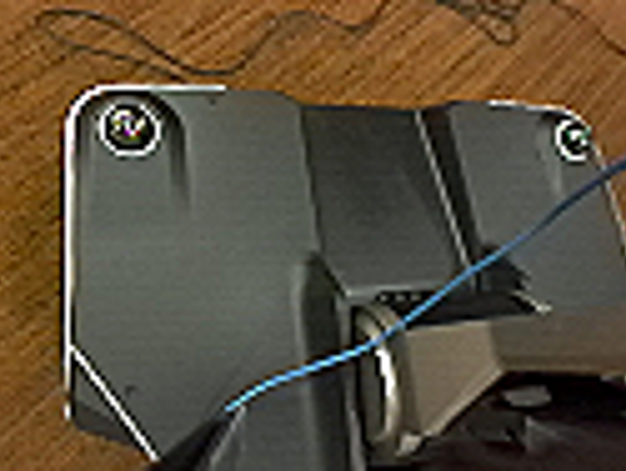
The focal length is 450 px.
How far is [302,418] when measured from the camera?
38.2 centimetres

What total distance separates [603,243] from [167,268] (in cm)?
53.9

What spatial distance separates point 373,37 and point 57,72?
21.15 inches

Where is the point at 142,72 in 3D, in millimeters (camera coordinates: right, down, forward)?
(-244, -233, 648)

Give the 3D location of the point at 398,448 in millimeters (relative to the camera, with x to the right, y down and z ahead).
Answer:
(64, 161, 343)

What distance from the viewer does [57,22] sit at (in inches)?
29.27

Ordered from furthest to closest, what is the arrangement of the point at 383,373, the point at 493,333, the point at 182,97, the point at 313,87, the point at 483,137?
the point at 313,87 → the point at 483,137 → the point at 182,97 → the point at 383,373 → the point at 493,333

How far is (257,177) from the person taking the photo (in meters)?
0.45

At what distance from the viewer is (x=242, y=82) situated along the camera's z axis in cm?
68.3

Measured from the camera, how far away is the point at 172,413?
1.228 feet

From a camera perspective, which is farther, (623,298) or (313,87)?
(313,87)

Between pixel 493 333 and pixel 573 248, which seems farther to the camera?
pixel 573 248

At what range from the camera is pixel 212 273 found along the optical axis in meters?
0.41

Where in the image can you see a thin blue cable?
(493,258)

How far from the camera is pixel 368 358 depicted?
0.36 metres

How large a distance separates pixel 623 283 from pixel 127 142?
61.0 centimetres

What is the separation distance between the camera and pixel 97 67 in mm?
643

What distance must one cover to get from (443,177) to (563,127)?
183mm
